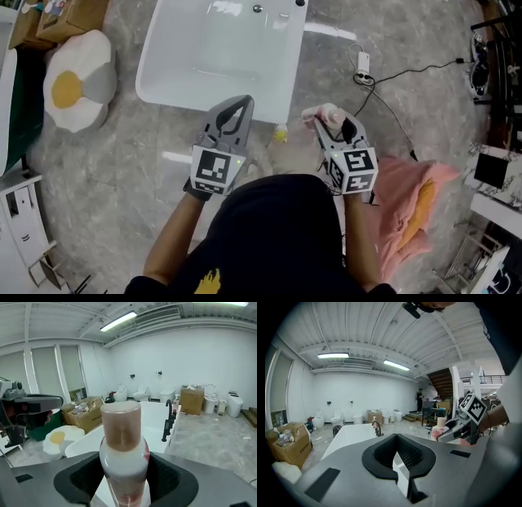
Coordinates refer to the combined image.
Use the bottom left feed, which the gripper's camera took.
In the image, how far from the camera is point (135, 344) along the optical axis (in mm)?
3196

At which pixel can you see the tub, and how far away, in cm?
(155, 417), 154.6 cm

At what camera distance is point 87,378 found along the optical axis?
3314mm

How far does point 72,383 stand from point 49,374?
35.15 inches

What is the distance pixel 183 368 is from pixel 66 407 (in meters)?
3.774

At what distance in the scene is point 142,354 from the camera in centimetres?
316.4

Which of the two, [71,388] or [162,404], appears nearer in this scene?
[162,404]

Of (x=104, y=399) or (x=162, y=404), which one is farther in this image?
(x=104, y=399)

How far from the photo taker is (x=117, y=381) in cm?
424.8

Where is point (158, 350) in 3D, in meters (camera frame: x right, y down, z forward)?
(1.064, -1.922, 2.811)

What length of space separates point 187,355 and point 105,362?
3.282 metres

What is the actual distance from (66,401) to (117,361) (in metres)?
2.777

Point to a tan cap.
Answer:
(121, 426)

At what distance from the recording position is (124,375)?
3.935m

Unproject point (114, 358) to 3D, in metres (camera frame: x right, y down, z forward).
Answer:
(-0.668, -2.218, 3.938)

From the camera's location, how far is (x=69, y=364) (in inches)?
108.38

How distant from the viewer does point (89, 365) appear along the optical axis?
3.284m

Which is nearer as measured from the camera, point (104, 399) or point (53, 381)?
point (53, 381)

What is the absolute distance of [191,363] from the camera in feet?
7.728
